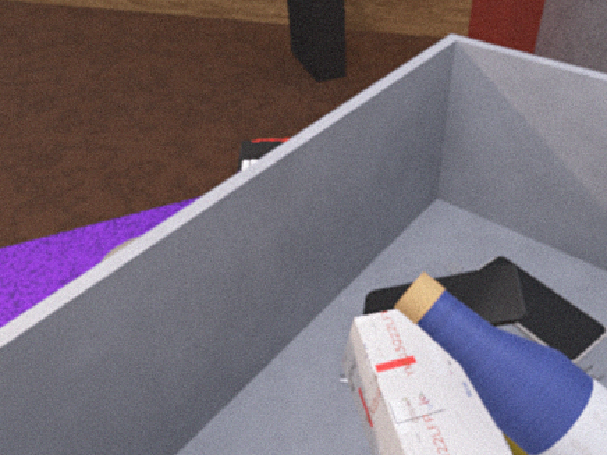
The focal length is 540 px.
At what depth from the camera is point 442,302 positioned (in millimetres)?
324

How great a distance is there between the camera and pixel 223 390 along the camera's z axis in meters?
0.491

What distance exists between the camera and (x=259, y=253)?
448 millimetres

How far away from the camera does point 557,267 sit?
598mm

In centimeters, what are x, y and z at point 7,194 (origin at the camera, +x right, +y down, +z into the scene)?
(-117.0, -13.4, 224.4)

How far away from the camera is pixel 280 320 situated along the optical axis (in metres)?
0.519

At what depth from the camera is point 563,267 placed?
0.597m

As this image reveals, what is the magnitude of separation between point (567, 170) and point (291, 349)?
13.66 inches

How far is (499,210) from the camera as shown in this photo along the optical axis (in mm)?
647

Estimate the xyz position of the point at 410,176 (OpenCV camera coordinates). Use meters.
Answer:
(0.123, -0.059, 0.612)

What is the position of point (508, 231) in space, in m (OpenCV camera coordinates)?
(0.255, 0.005, 0.649)

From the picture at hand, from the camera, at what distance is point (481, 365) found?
0.311 metres

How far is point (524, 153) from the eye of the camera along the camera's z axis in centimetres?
58.0
